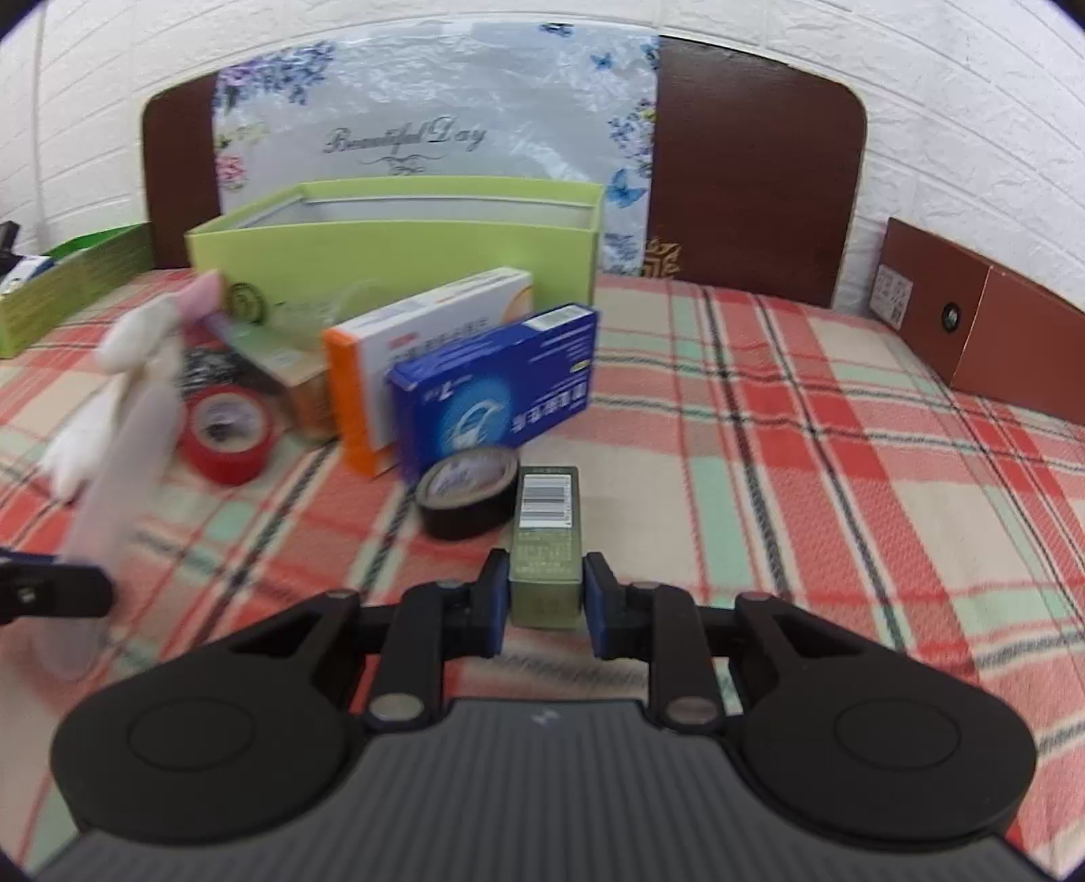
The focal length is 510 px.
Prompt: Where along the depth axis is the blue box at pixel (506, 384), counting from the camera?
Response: 21.3 cm

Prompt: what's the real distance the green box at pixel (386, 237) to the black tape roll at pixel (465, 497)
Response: 16.2 cm

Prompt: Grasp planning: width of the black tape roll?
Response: 3.8 cm

